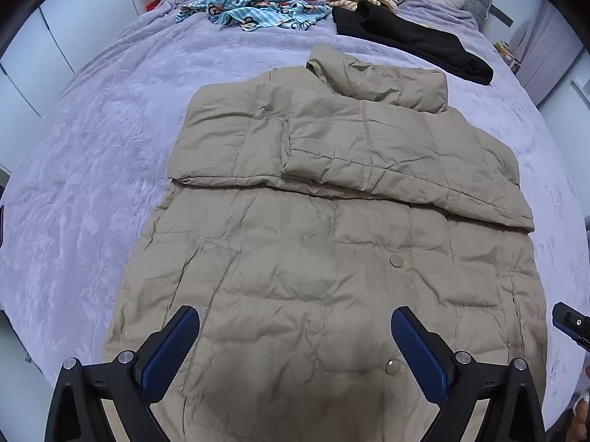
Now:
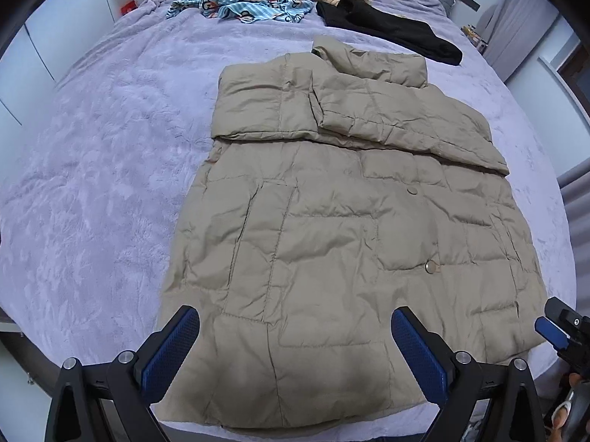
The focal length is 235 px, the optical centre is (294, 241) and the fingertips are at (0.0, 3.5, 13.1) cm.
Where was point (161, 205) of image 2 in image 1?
[117, 249]
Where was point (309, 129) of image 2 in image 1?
[270, 174]
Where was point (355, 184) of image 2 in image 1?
[309, 258]
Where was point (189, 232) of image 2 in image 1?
[127, 291]
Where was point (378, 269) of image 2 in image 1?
[314, 369]
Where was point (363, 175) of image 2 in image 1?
[331, 238]
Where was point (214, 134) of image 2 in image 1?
[169, 175]
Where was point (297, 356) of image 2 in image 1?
[207, 435]
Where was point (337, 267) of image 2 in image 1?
[265, 359]
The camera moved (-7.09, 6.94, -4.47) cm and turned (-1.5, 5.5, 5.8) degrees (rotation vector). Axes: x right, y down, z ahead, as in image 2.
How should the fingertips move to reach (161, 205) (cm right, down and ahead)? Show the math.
Same point in image 1: (117, 249)
Lens distortion: too large to triangulate
Estimated depth ≈ 24.5 cm
Right of the camera ≈ -15.9 cm
Down from the camera ≈ -4.3 cm
Offset = (right, down, depth) − fingertips = (-15.9, -4.3, 24.5) − (0.0, 3.5, 13.1) = (-15.9, -7.8, 11.4) cm
Between the fingers? no
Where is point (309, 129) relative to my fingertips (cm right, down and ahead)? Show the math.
Same point in image 1: (270, 174)
Lens distortion: small
Without the rotation = (270, 174) rotated by (1.5, -5.5, -5.8) degrees = (239, 170)
Shift in x = 239 − 309 = -70 px
Pixels from centre = 239 − 294 = -55 px
Depth = (focal length × move right − pixels from centre × move ahead) ÷ shift = (235 × (-7.09) − (-55) × (-4.47)) ÷ (-70) = (-1666.15 − 245.85) ÷ (-70) = -1912 ÷ (-70) = 27.3 cm
Right of the camera ≈ 1.9 cm
Down from the camera ≈ -14.2 cm
Offset = (right, down, depth) − fingertips = (1.9, -14.2, 27.3) − (0.0, 3.5, 13.1) = (1.9, -17.7, 14.2) cm
Between the fingers? no
